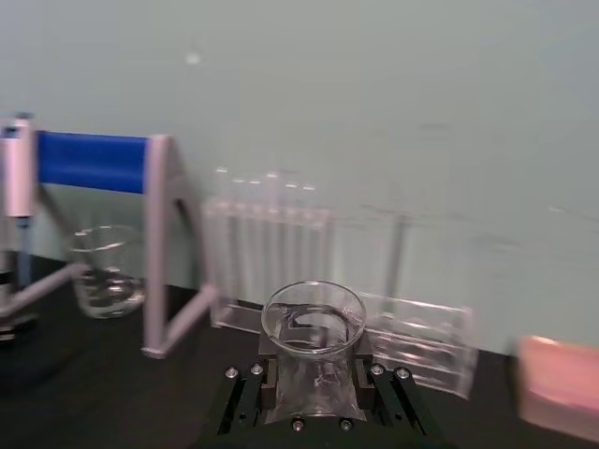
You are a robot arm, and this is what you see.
**Relative to the spot at column 195, row 165, how far back does the spot at column 59, row 253 sit?**
Approximately 0.172 m.

**Checking: how far is the spot at column 195, row 165 from the spot at column 550, row 22?**
Approximately 0.438 m.

**Tell me the distance from the viewpoint to the spot at column 80, row 136.**
Approximately 0.468 m.

**I need the actual distance from the spot at column 122, row 289 to the spot at column 432, row 300, not the on-screen one.**
Approximately 0.440 m.

